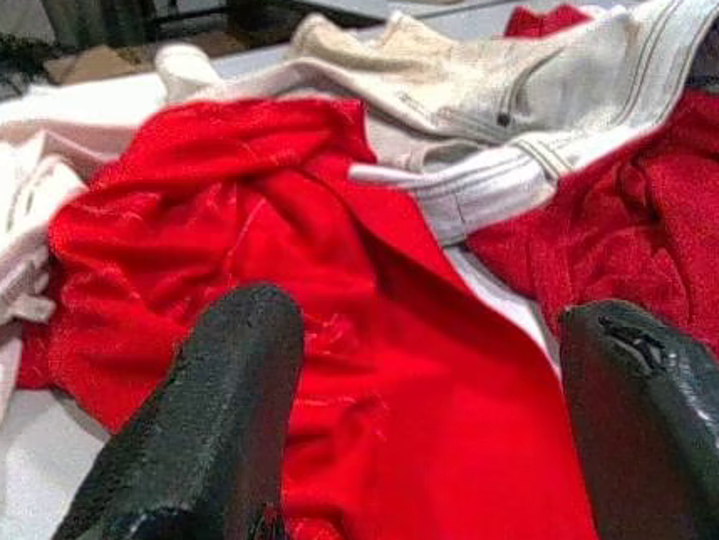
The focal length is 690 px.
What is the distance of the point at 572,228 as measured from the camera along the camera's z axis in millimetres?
341

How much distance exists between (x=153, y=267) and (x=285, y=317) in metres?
0.219

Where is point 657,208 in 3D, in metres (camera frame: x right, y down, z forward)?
(0.147, -0.030, 0.333)

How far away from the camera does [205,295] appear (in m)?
0.295

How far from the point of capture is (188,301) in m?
0.295

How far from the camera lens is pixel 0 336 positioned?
305 millimetres

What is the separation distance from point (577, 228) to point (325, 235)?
12.5 cm

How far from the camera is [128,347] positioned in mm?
261

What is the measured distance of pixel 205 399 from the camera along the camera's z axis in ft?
0.229

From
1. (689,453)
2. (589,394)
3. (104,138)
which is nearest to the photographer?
(689,453)

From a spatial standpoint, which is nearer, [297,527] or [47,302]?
[297,527]

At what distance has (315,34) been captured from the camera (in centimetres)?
64.0

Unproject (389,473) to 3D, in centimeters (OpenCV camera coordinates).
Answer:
(1.0, 6.7, 22.3)

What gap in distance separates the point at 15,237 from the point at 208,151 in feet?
0.326

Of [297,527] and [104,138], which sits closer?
[297,527]

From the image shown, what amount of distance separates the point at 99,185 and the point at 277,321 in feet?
0.889

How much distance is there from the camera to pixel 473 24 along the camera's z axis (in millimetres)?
848

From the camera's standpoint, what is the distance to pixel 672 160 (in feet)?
1.221

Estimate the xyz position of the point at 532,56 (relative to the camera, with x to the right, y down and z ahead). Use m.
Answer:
(0.114, -0.140, 0.447)

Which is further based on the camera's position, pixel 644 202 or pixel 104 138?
pixel 104 138

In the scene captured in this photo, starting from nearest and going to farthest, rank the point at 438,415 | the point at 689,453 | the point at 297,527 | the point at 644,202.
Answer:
the point at 689,453 → the point at 297,527 → the point at 438,415 → the point at 644,202

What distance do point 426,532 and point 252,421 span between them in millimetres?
157

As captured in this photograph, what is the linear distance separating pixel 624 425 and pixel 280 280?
236 millimetres
